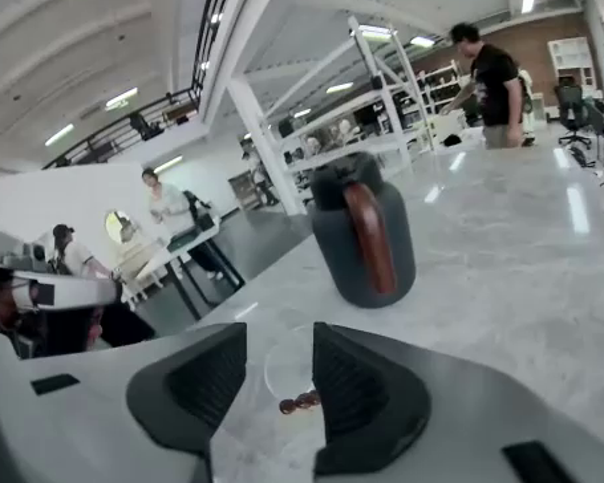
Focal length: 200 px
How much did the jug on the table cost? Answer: A photo can't tell me that.
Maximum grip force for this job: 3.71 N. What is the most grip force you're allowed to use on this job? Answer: The maximum grip force for this job is 3.71 N.
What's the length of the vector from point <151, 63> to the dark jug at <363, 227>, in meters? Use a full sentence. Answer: The estimated distance from the dark jug at <363, 227> to point <151, 63> is 8.0 m.
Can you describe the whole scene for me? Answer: My gripper is over a pale, marbled table, with a dark jug with a reddish-brown handle standing ahead. Beyond it is a large, bright workshop-like room with shelves, ceiling lights and a railed upper level. Several people are standing or working in the background.
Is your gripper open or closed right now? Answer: It's open.
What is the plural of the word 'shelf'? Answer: Shelves.
